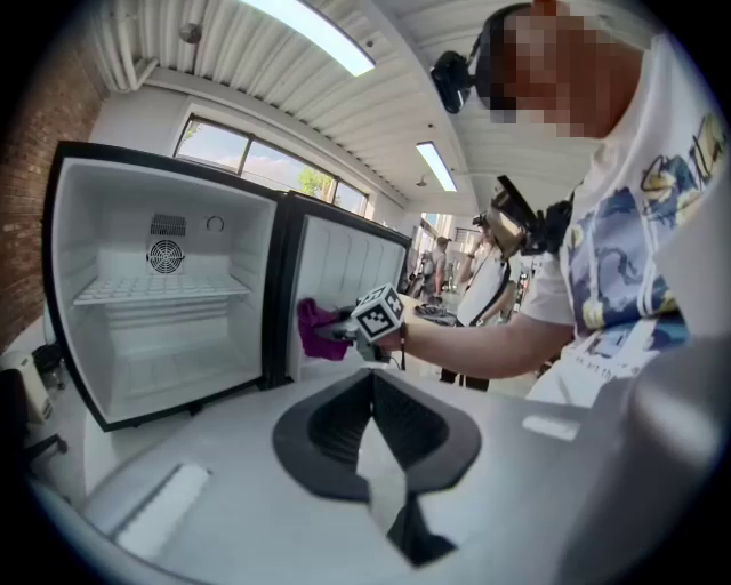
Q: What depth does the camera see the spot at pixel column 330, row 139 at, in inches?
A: 85.0
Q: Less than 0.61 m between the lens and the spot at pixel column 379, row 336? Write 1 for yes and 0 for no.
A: 1
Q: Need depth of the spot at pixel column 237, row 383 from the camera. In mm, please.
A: 302
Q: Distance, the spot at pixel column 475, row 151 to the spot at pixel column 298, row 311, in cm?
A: 266.9
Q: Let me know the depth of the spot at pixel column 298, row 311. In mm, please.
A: 330
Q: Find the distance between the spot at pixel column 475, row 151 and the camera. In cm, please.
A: 163.6
